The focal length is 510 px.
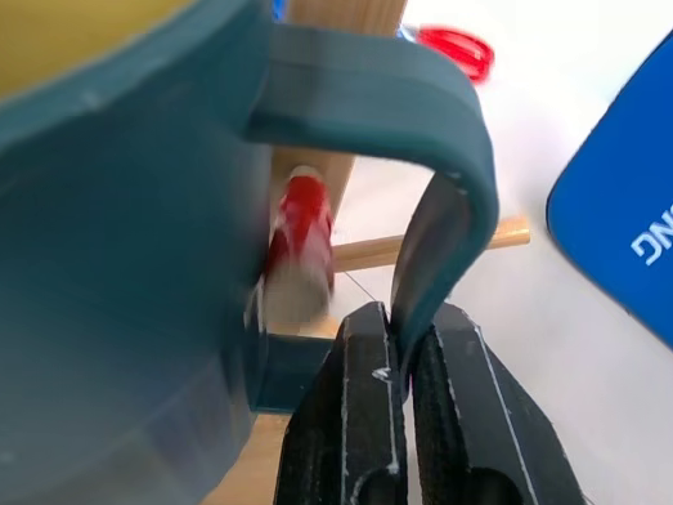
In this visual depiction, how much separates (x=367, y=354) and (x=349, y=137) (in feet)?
0.103

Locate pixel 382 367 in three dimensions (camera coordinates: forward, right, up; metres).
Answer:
(0.070, 0.006, -0.016)

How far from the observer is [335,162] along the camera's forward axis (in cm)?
12.0

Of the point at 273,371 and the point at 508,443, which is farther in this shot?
the point at 273,371

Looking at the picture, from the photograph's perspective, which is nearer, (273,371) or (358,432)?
(358,432)

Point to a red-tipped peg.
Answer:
[301, 241]

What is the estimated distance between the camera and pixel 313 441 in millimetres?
62

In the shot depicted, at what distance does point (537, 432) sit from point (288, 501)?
0.032 m

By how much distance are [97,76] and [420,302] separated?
0.163ft

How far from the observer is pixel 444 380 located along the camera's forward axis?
6.8 cm

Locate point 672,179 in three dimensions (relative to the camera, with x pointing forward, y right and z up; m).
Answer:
(0.240, 0.162, 0.035)

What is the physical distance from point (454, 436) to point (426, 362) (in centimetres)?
1.4

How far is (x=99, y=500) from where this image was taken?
7.9 centimetres

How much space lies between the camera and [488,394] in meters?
0.066

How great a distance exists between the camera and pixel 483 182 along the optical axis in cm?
5.9

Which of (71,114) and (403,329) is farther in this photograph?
(403,329)

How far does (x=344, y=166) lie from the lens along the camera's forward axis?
12.4 centimetres

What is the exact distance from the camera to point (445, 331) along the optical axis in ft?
0.253
